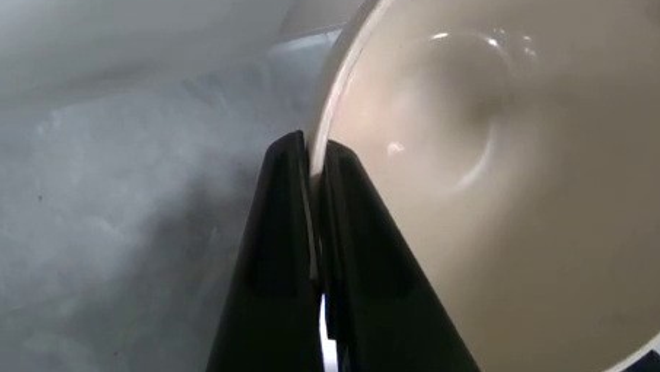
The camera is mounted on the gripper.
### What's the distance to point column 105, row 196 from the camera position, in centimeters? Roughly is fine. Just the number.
60

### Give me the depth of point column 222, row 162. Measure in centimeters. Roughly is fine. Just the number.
65

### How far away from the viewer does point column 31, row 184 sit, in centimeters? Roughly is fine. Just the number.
57

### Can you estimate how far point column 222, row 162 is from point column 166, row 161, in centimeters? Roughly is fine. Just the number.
7

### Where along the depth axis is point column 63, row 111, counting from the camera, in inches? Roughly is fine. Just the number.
23

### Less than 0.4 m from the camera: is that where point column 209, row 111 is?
Nope.

